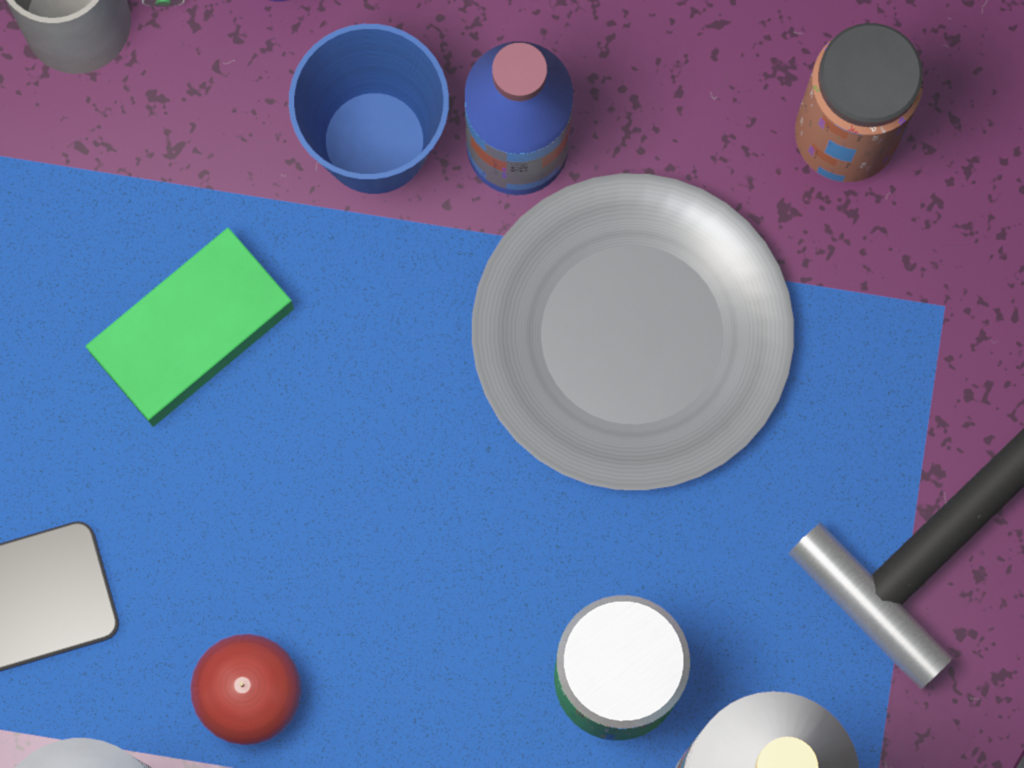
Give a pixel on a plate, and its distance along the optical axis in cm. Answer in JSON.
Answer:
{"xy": [632, 331], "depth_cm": 207.9}

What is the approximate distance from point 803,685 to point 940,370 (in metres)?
0.205

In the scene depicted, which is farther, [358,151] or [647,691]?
[358,151]

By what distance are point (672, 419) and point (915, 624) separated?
0.613 ft

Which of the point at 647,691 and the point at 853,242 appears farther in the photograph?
the point at 853,242

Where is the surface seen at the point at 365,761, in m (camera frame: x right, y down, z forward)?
(-0.085, 0.220, 2.039)

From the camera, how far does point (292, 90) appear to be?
200.6 centimetres

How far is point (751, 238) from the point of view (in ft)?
6.813

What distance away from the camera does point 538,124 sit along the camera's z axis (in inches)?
77.28

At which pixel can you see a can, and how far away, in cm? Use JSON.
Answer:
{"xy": [621, 667], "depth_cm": 193.9}

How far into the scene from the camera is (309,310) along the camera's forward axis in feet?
6.839

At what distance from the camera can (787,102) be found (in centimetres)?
210.8

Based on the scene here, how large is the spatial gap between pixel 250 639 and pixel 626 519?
0.235 meters

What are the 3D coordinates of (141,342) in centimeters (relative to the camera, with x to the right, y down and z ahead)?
(-21.7, -2.4, 205.1)

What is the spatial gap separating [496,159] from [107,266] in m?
0.250

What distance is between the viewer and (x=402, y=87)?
208.2 cm

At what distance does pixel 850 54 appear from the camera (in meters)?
1.963

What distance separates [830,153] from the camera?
6.689ft
